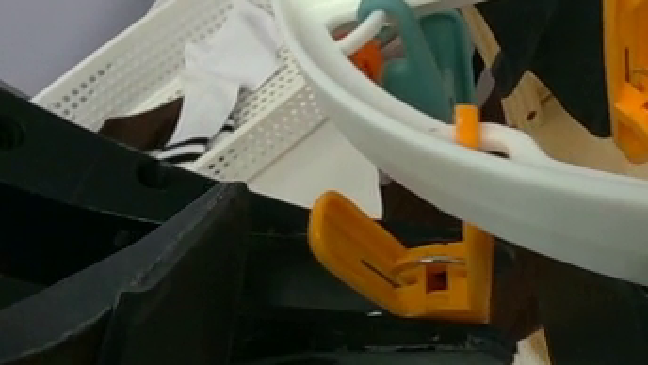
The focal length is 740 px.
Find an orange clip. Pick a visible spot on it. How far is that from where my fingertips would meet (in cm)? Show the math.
Where the fingertips would meet: pixel (386, 201), depth ≈ 14.9 cm
Orange clip: pixel (428, 281), depth ≈ 15.9 cm
Forward = object depth - fingertip depth = 15.9 - 14.9 = 1.0 cm
Right of the fingertips ≈ 0.9 cm
Down from the fingertips ≈ 1.8 cm
Total distance = √(forward² + right² + down²) = √(1.0² + 0.9² + 1.8²) = 2.2 cm
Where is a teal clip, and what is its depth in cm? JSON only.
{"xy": [432, 78], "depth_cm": 16.9}
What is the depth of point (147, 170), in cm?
17.1
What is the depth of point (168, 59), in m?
0.852
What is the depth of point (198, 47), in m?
0.848
